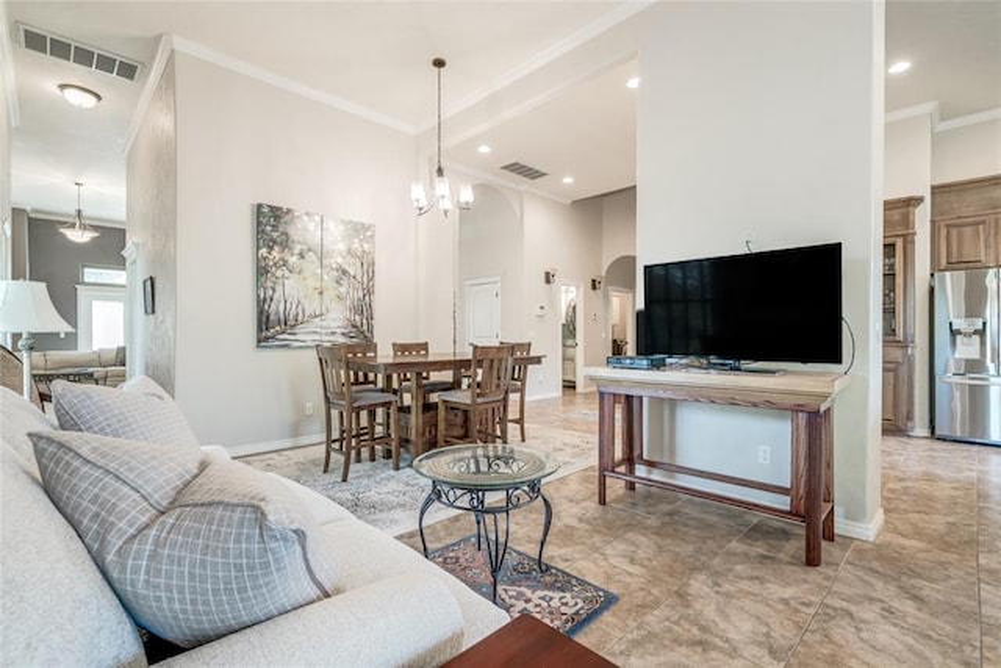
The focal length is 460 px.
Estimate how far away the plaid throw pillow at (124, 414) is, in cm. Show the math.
Edges: (52, 400), (187, 421)
True size ≈ 33.8 cm
Apparent size = √((187 - 52)² + (421 - 400)²) = 137 px
Depth = focal length · true size / apparent size = 460 · 33.8 / 137 = 113.5 cm
